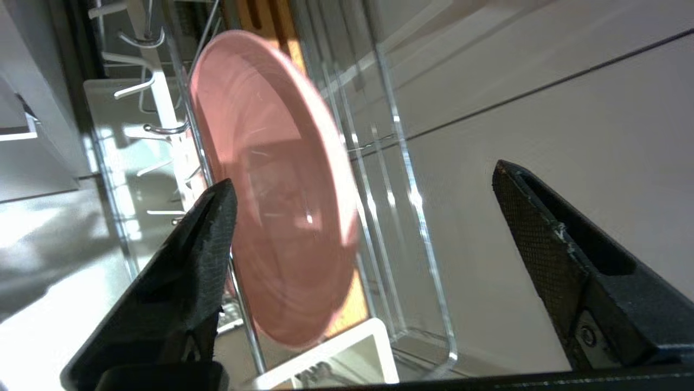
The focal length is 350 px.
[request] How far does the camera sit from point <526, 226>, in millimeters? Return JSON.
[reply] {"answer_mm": 95}
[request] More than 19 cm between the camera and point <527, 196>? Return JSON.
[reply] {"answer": false}
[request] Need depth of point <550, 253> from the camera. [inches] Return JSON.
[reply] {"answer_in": 3.4}
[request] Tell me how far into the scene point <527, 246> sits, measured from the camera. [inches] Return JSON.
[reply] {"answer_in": 3.8}
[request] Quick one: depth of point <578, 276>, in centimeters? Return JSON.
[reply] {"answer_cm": 7.5}
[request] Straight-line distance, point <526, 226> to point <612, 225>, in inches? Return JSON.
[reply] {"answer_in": 11.4}
